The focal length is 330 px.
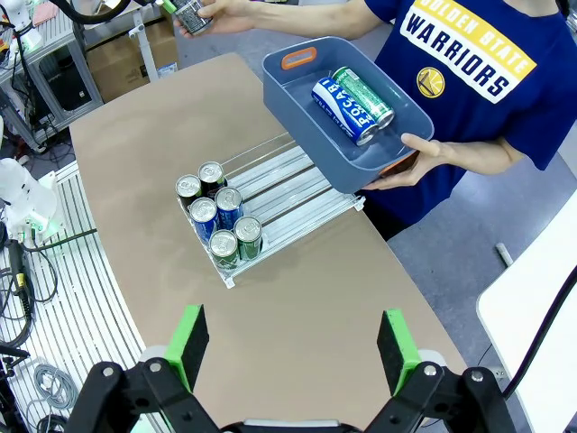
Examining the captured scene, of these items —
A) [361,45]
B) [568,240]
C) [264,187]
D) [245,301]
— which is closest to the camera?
[245,301]

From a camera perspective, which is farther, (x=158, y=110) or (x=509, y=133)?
(x=158, y=110)

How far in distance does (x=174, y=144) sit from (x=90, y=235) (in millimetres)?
366

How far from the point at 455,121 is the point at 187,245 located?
629 millimetres

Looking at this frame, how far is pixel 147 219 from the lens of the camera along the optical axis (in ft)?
2.385

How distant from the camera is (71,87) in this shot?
5.438ft

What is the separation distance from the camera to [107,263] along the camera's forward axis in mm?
801

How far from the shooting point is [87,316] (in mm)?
741

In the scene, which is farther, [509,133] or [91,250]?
[91,250]

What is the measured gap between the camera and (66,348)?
2.290ft

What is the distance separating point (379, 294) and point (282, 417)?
0.343 meters

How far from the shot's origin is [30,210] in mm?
729

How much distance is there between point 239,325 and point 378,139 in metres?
0.462

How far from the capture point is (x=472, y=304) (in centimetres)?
168.2

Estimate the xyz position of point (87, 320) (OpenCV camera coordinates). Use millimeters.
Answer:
(-545, 263, 737)

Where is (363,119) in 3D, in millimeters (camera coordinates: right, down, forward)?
(127, -175, 516)

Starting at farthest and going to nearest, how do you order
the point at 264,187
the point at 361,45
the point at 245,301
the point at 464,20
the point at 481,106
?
the point at 361,45 → the point at 264,187 → the point at 245,301 → the point at 481,106 → the point at 464,20

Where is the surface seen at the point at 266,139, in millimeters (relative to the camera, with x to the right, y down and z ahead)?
(-57, -225, 844)

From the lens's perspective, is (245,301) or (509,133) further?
(245,301)

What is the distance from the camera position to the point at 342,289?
27.71 inches

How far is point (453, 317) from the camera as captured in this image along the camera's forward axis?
1.650m

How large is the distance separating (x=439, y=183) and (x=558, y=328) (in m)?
0.644

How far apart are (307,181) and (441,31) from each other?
1.541ft
